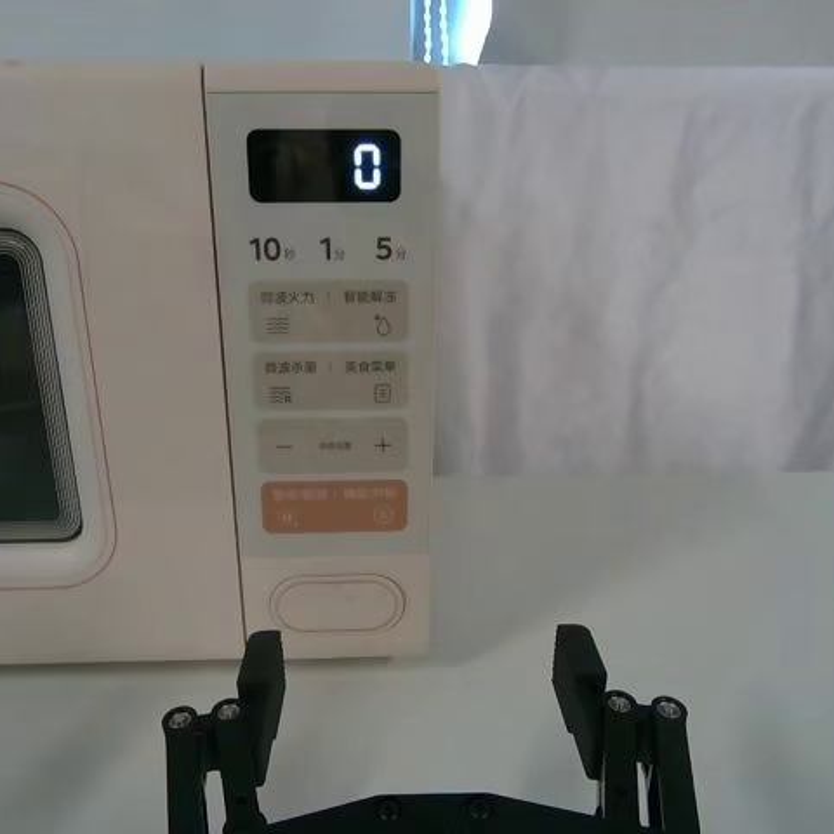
Query: Compute the real length of the orange key located at column 336, row 508. (Unit: cm)
Result: 5.8 centimetres
Query: What's the span of the button located at column 336, row 603 along its longest direction? (Unit: cm)
Result: 5.7 centimetres
Query: Which object, the display located at column 322, row 167 or the orange key located at column 336, row 508, has more distance to the camera?
Result: the orange key
